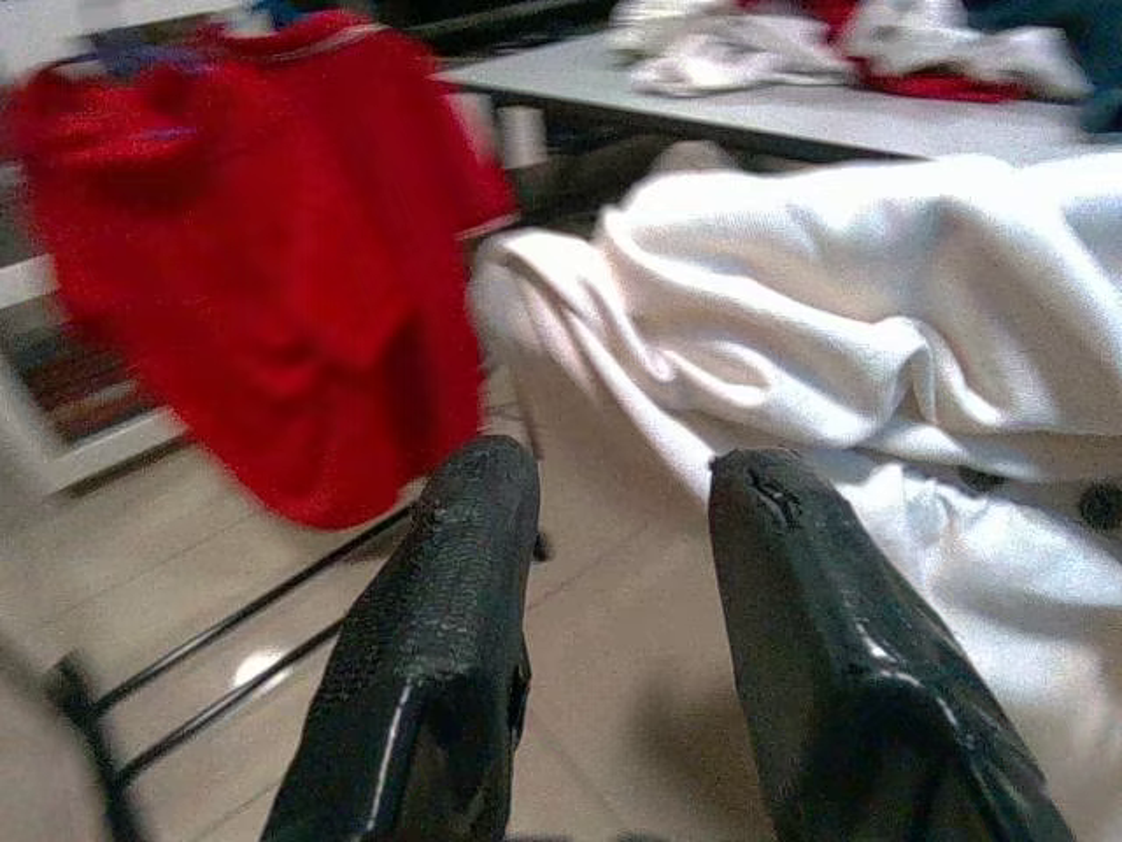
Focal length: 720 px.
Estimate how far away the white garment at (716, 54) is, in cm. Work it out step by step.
True size ≈ 17.9 cm
Edge pixels: (647, 60), (826, 46)
Size in pixels = sqrt((826 - 647)^2 + (60 - 46)^2) = 180 px
Depth = focal length * true size / size in pixels = 720 * 17.9 / 180 = 71.6 cm
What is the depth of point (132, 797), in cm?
87.8
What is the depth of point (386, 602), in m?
0.063
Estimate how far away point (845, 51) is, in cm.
69.2
